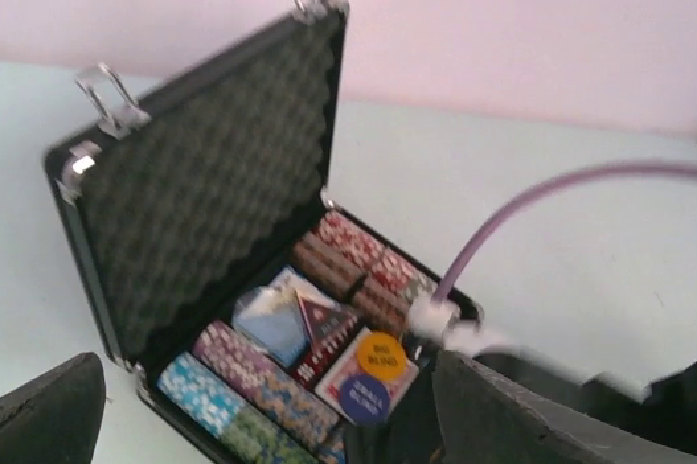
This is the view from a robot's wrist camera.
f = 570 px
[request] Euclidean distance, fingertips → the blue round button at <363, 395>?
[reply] about 0.374 metres
